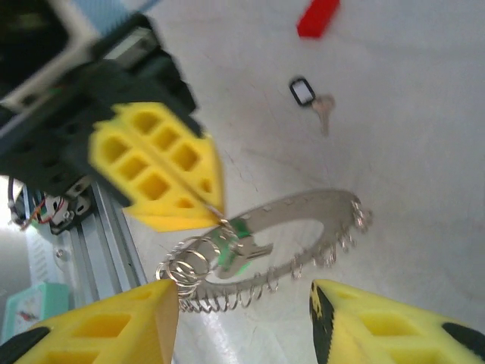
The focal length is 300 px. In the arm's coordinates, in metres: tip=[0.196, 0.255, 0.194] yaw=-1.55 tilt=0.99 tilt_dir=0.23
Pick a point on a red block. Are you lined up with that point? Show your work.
Red block: pixel (318, 17)
Spot straight below the gripper: (314, 325)
Offset right in the image ≈ 0.055 m
Offset up in the image ≈ 0.349 m
Image right, in the arm's axes = (cos(yaw), sin(yaw)) = (cos(-1.55), sin(-1.55)) = (0.021, -1.000)
Image up, in the arm's axes = (-sin(yaw), cos(yaw)) = (1.000, 0.021)
Move = offset right × image right + offset up × image up = 0.055 × (0.021, -1.000) + 0.349 × (1.000, 0.021) = (0.350, -0.048) m
Goal = tip + move = (0.196, 0.255) + (0.350, -0.048) = (0.546, 0.207) m
Length of the move = √(0.350² + (-0.048)²) = 0.353 m
Lined up (within 0.02 m)? 0.353 ≥ 0.02, so no
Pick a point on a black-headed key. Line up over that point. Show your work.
Black-headed key: pixel (304, 93)
Spot straight below the gripper: (314, 325)
Offset right in the image ≈ 0.022 m (measured parallel to the ground, though from here the point appears left of the landing spot)
Offset up in the image ≈ 0.245 m
Image right, in the arm's axes = (cos(yaw), sin(yaw)) = (cos(-1.55), sin(-1.55)) = (0.021, -1.000)
Image up, in the arm's axes = (-sin(yaw), cos(yaw)) = (1.000, 0.021)
Move = offset right × image right + offset up × image up = 0.022 × (0.021, -1.000) + 0.245 × (1.000, 0.021) = (0.245, -0.017) m
Goal = tip + move = (0.196, 0.255) + (0.245, -0.017) = (0.441, 0.238) m
Length of the move = √(0.245² + (-0.017)²) = 0.246 m
Lined up before moving (within 0.02 m)? 0.246 ≥ 0.02, so no
